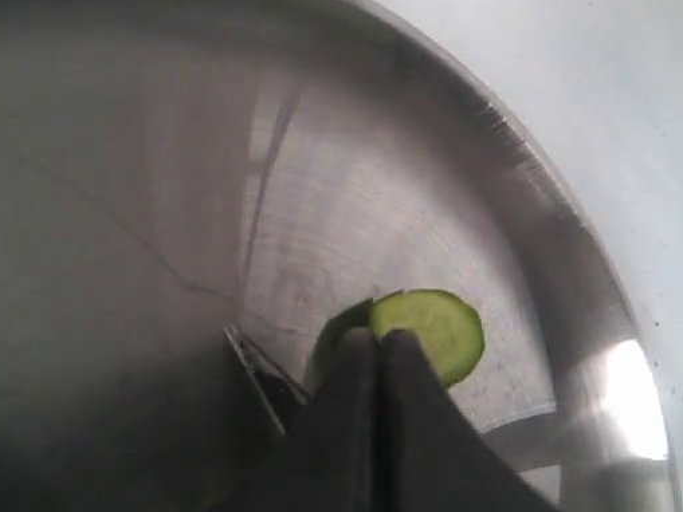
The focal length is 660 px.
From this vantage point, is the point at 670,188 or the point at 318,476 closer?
the point at 318,476

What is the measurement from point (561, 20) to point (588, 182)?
54 mm

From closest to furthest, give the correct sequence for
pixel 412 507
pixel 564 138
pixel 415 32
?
pixel 412 507, pixel 415 32, pixel 564 138

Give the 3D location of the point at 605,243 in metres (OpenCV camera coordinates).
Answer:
(0.083, -0.004, 0.205)

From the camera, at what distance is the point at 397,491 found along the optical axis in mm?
72

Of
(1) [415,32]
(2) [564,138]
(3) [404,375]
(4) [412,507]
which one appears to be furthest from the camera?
(2) [564,138]

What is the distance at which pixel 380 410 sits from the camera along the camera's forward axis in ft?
0.305

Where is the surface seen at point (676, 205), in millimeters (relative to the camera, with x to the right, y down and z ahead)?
(121, -18, 235)

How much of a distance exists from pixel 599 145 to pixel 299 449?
168mm

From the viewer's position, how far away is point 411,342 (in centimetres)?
11.0

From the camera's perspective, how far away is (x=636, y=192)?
0.220m

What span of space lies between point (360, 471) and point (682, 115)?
22.8cm

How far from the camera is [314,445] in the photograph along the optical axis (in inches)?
3.20

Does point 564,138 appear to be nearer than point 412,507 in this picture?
No

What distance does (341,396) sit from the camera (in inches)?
3.65

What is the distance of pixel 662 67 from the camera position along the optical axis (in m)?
0.244

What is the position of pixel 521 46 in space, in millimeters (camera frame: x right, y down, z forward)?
(54, -63, 194)

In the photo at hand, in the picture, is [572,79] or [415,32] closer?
[415,32]

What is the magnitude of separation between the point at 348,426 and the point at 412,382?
15mm

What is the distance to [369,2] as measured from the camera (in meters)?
0.158

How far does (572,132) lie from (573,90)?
0.050 ft

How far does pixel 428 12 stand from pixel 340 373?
4.40 inches

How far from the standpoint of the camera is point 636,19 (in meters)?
0.238
